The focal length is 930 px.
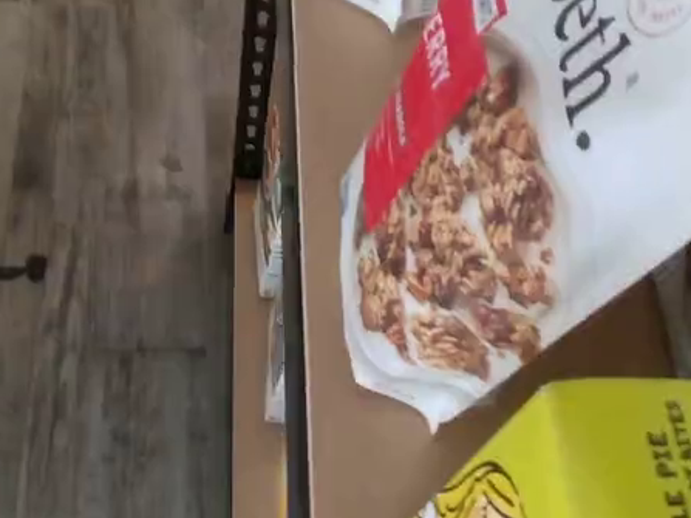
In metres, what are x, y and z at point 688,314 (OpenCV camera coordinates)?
(0.133, 0.022, 0.362)

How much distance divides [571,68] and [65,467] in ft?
3.047

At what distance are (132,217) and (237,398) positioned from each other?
32.8cm

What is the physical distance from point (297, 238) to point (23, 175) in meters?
0.943

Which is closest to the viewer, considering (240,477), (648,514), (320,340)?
(648,514)

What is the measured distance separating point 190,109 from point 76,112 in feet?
0.515

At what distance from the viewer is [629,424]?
18.4 centimetres

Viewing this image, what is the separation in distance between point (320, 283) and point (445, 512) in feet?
0.474

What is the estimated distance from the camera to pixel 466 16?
0.285 meters

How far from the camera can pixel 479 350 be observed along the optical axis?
0.964 ft

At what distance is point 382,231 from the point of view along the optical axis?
318mm

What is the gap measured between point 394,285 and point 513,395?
8.3 centimetres

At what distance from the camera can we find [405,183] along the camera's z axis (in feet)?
0.995

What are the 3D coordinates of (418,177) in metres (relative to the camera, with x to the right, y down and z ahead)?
(0.023, -0.026, 0.296)

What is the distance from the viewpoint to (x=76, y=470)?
41.01 inches

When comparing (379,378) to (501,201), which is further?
(379,378)

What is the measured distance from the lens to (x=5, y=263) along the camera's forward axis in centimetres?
117.0

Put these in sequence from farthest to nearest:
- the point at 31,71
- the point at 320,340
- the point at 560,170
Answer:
the point at 31,71 > the point at 320,340 > the point at 560,170

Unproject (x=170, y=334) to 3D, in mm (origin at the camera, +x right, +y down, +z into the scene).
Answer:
(-215, 93, 1147)

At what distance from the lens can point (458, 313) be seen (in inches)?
11.23

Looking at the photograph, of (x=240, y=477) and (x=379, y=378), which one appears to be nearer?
(x=379, y=378)

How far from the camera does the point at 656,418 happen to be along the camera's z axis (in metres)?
0.185

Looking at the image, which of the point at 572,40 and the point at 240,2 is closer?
the point at 572,40
